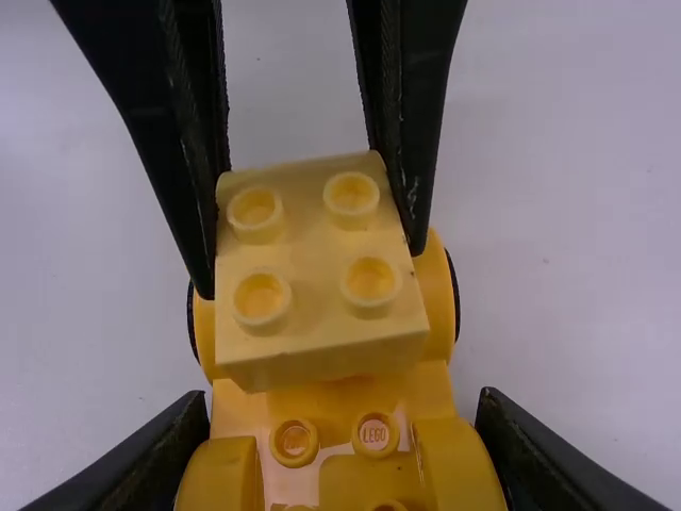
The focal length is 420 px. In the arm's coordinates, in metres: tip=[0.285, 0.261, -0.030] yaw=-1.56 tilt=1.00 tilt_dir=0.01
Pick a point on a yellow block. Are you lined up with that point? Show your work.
Yellow block: pixel (320, 302)
Going straight down, the gripper lands at: (344, 413)
Gap right in the image ~ -0.004 m
Gap up in the image ~ 0.011 m
Image right, in the arm's axes = (cos(yaw), sin(yaw)) = (cos(-1.56), sin(-1.56)) = (0.011, -1.000)
Image up, in the arm's axes = (-sin(yaw), cos(yaw)) = (1.000, 0.011)
Move = gap right * image right + gap up * image up = -0.004 * (0.011, -1.000) + 0.011 * (1.000, 0.011) = (0.011, 0.004) m
New position = tip + move = (0.285, 0.261) + (0.011, 0.004) = (0.296, 0.265) m
Distance to move = sqrt(0.011**2 + 0.004**2) = 0.012 m
Lined up (within 0.02 m)? 0.012 < 0.02, so yes
